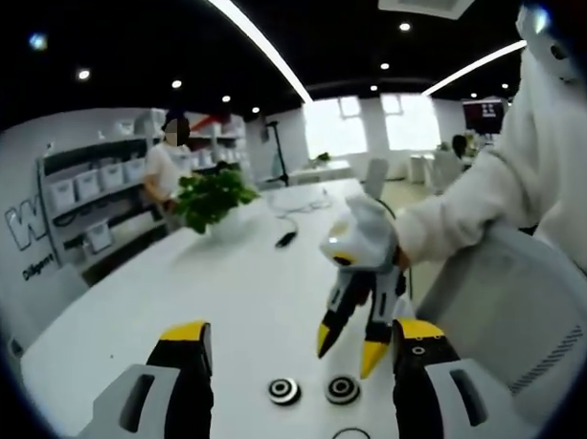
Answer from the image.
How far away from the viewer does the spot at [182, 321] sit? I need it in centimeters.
About 36.3cm
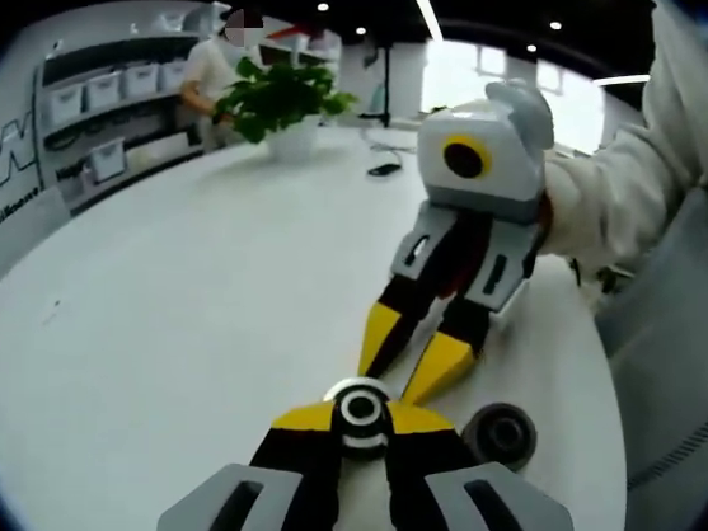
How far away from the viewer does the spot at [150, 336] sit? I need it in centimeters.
About 17.4cm
